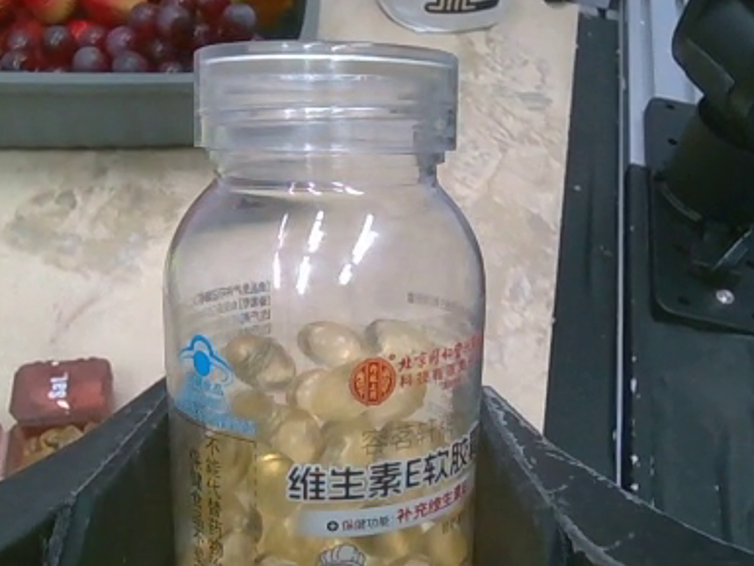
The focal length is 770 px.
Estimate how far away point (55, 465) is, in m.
0.097
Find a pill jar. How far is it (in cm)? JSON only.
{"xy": [326, 290], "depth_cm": 10.1}
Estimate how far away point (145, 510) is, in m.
0.110
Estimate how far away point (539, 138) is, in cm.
50.7
